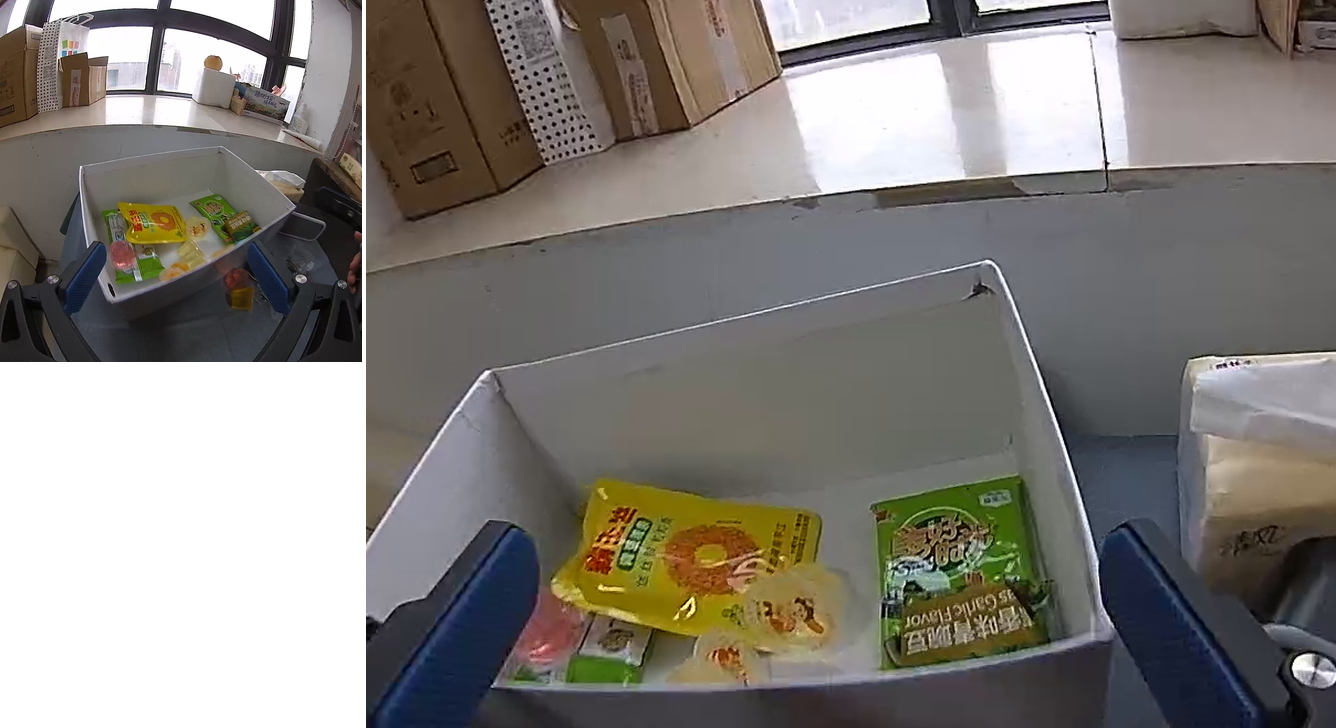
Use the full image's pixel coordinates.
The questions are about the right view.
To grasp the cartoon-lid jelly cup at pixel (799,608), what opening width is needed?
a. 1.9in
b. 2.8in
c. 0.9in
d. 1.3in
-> a. 1.9in
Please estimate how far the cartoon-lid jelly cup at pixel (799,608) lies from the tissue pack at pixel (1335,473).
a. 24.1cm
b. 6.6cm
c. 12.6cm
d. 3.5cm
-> a. 24.1cm
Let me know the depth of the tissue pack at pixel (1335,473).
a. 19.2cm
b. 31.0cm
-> a. 19.2cm
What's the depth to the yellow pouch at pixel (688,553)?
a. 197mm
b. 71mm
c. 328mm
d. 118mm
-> c. 328mm
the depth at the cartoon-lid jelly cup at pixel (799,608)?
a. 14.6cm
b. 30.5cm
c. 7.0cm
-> b. 30.5cm
